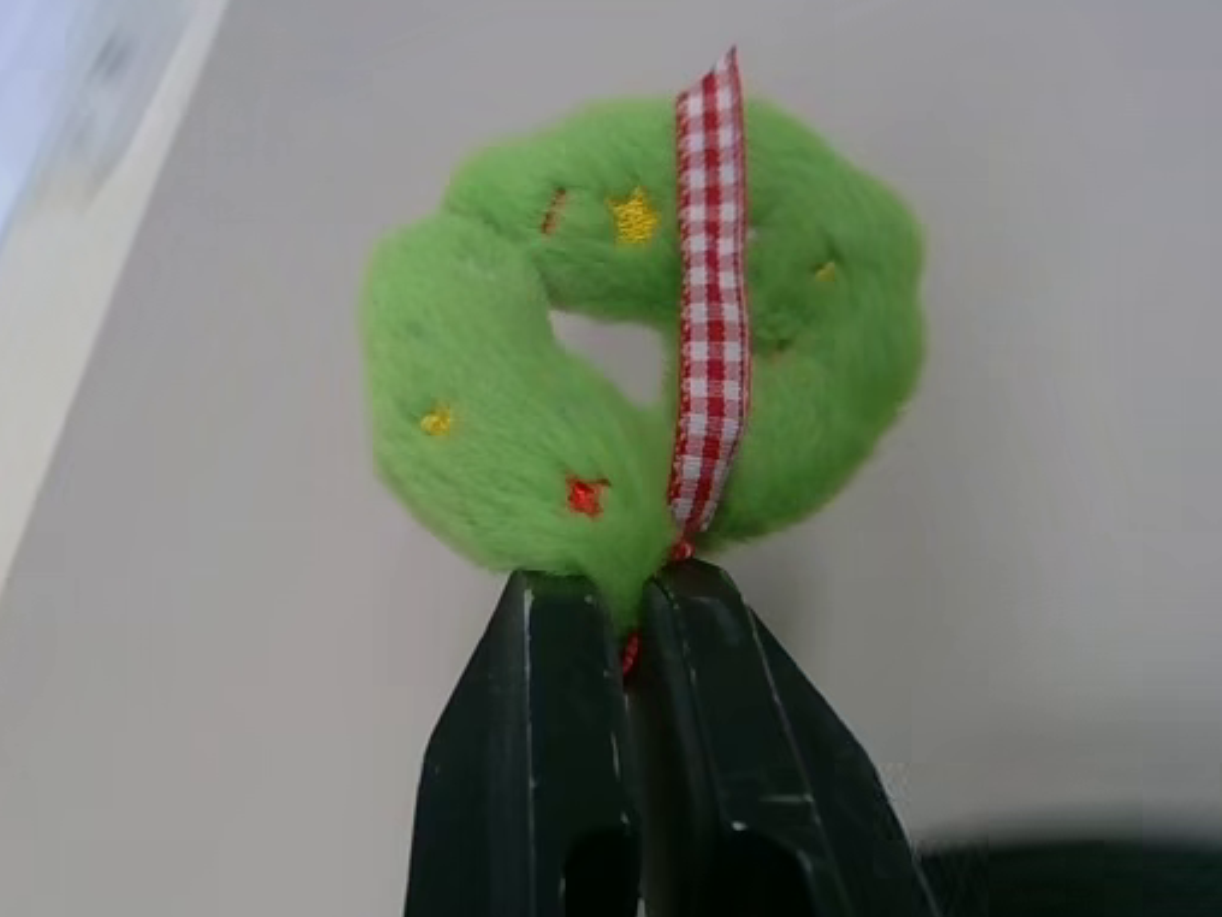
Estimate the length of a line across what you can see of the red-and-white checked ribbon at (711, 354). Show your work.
Physical size ≈ 5.1 cm
Edges: (707, 528), (718, 64)
Apparent size = √((718 - 707)² + (528 - 64)²) = 464 px
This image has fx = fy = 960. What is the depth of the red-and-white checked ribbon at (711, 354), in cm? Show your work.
Depth = focal length × physical size / apparent size = 960 × 5.1 / 464 = 10.6 cm
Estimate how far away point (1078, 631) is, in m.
0.133
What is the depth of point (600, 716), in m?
0.069
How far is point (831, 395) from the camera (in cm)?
9.6
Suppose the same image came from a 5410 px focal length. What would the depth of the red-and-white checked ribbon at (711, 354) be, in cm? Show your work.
Depth = focal length × physical size / apparent size = 5410 × 5.1 / 464 = 59.5 cm
